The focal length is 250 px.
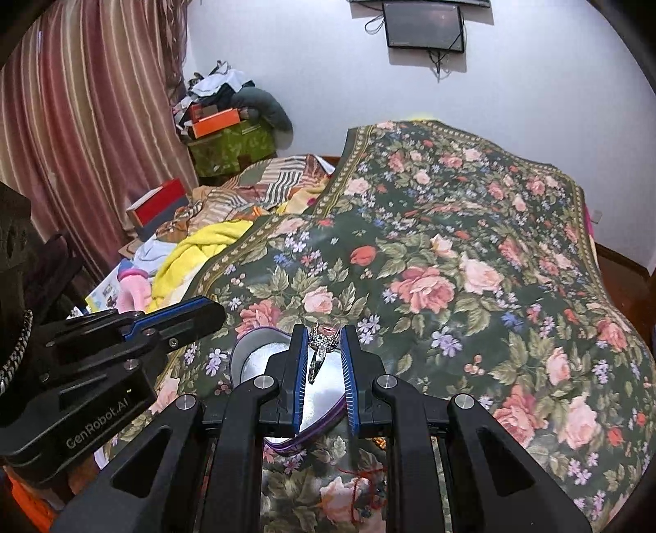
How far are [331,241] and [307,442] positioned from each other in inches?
8.85

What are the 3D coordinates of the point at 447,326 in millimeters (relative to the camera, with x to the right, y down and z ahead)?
(109, 47, 193)

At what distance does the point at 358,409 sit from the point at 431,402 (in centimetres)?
2.5

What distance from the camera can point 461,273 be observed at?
23.7cm

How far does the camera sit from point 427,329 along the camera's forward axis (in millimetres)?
200

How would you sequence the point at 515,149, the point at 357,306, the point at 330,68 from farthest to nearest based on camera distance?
the point at 330,68
the point at 515,149
the point at 357,306

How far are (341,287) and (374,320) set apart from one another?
52 millimetres

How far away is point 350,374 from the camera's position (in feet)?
0.269

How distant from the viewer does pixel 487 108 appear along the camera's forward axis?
89.3 centimetres

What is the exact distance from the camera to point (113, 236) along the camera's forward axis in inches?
46.50

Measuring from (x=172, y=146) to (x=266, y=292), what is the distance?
5.435 feet

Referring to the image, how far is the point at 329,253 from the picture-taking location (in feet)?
0.979

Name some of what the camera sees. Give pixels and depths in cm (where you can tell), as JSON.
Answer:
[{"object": "sparkling silver stone-set ring", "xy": [322, 345]}, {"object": "floral bedspread", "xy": [472, 246], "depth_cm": 26.5}]

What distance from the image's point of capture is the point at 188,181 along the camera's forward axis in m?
1.513

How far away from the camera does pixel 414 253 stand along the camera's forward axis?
25.8 cm

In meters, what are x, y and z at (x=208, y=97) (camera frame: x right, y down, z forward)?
(-0.666, -1.033, 1.141)

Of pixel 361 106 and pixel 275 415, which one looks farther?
pixel 361 106

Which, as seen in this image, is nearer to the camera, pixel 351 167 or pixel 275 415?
pixel 275 415
